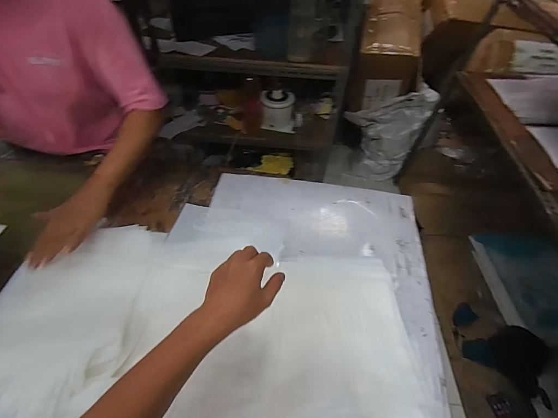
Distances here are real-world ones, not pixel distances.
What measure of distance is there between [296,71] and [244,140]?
1.324ft

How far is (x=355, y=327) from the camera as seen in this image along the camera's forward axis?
1.758 ft

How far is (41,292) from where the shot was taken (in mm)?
522

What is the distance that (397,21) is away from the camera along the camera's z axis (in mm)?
1455

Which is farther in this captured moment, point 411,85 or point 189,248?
point 411,85

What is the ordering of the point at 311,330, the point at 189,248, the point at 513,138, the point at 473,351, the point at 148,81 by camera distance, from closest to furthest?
the point at 311,330 < the point at 189,248 < the point at 148,81 < the point at 513,138 < the point at 473,351

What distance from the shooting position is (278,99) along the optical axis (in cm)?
156.3

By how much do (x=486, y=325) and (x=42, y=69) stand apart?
5.765ft

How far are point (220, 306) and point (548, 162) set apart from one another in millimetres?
1193

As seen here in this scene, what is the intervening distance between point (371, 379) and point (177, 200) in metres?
0.549

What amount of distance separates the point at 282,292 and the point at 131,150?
45.2 centimetres

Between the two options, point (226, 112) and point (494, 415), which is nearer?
point (494, 415)

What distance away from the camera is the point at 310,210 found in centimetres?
74.0

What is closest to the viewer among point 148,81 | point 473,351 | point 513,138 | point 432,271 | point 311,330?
point 311,330

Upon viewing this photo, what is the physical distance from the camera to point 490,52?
159.9cm

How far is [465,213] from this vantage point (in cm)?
171.3

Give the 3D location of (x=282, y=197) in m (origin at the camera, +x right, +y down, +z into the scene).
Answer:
(0.006, -0.028, 0.767)

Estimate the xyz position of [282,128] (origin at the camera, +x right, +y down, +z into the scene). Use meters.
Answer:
(0.013, -0.399, 1.597)

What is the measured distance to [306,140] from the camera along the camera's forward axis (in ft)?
5.131

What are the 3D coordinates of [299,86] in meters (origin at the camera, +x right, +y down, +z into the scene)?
(0.104, -0.632, 1.673)

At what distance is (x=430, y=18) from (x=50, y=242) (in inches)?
87.03

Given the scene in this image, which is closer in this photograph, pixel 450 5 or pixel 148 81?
pixel 148 81

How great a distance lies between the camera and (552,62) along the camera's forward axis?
151.4cm
